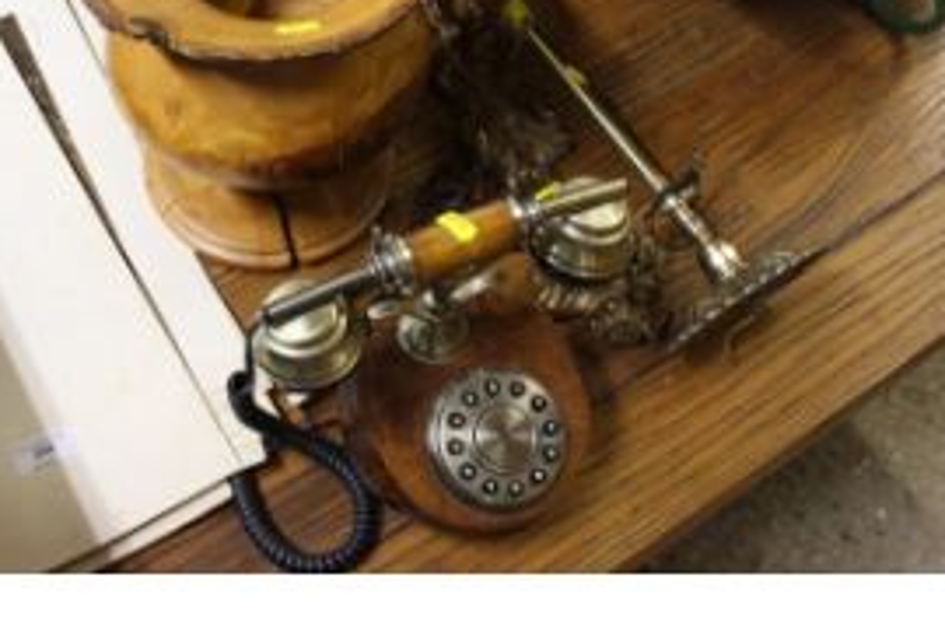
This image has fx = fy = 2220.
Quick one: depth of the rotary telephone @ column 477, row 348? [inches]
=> 48.7 inches or so.
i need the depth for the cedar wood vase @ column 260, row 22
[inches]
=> 46.9 inches, roughly.
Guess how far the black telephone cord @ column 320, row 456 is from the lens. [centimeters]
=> The camera is 123.3 centimeters from the black telephone cord @ column 320, row 456.
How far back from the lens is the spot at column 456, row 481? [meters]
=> I'd estimate 1.198 meters.
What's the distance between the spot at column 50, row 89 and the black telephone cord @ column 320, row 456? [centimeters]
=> Estimated: 31.1 centimeters.
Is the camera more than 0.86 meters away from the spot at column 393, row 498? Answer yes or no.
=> yes
